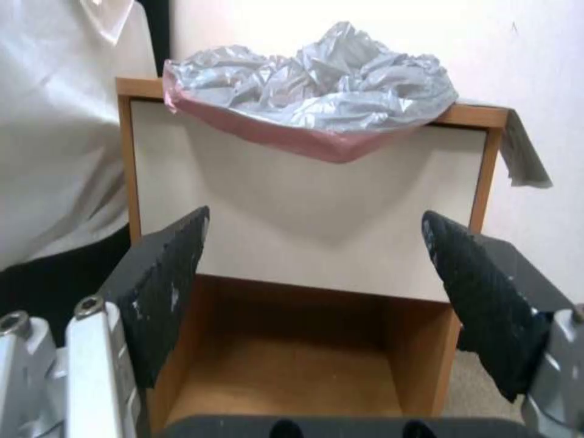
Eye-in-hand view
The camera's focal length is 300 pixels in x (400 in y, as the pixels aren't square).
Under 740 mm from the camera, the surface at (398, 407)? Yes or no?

yes

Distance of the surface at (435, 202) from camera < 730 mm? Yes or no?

yes

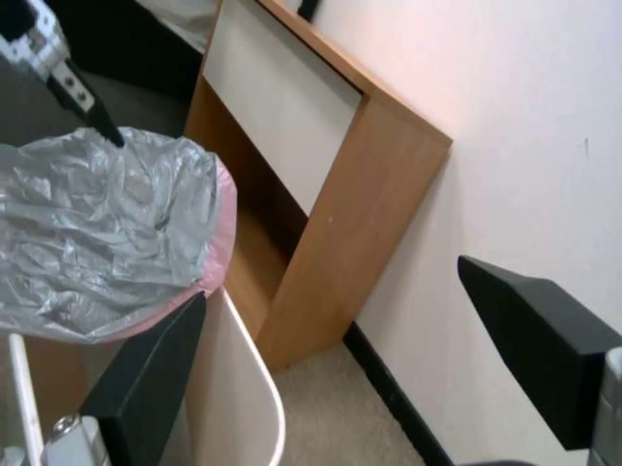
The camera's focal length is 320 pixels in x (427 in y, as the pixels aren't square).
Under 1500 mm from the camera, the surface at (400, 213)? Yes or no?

yes

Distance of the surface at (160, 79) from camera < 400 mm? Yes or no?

no

